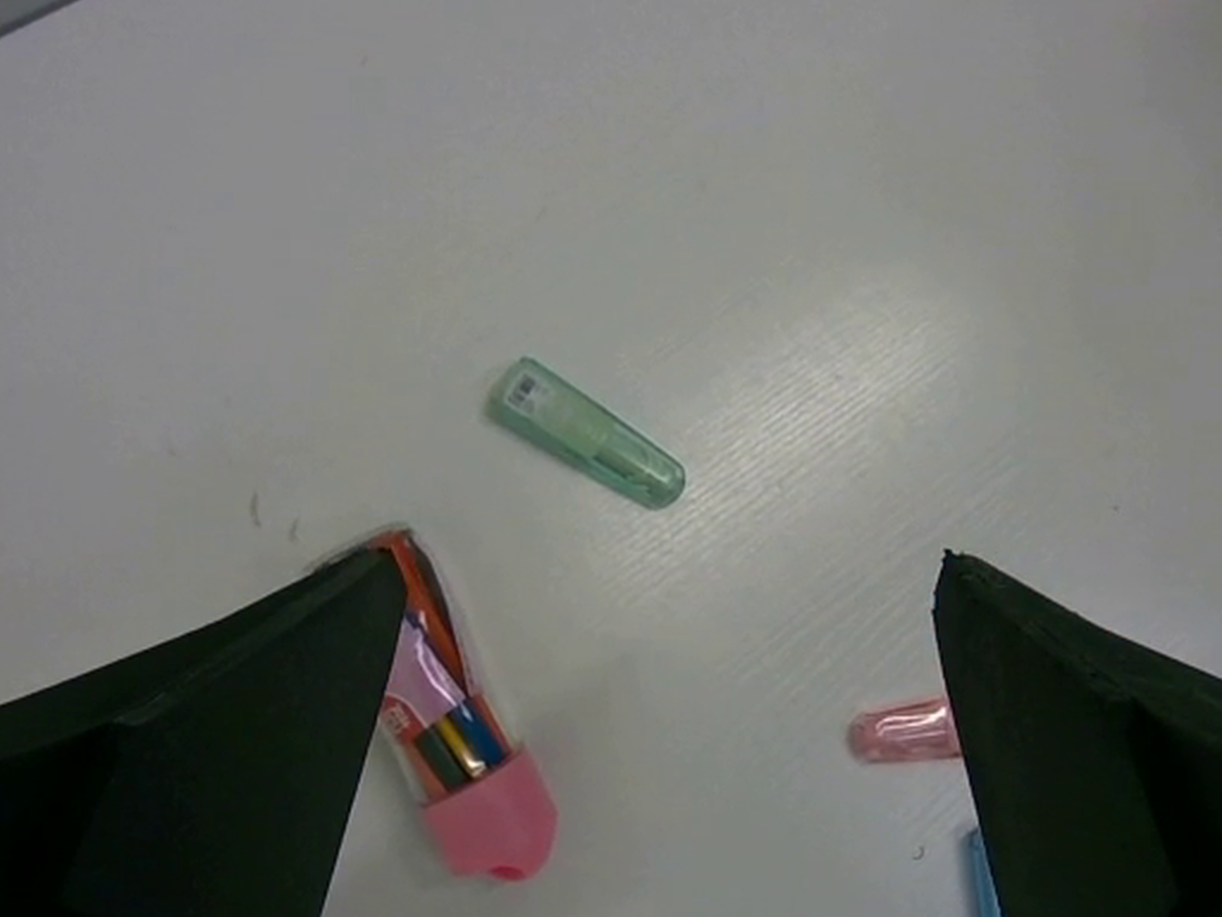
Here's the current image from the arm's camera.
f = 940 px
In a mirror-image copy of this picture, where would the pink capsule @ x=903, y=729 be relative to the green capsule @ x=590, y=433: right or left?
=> Left.
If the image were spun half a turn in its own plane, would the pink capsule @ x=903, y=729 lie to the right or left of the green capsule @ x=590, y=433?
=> Left.
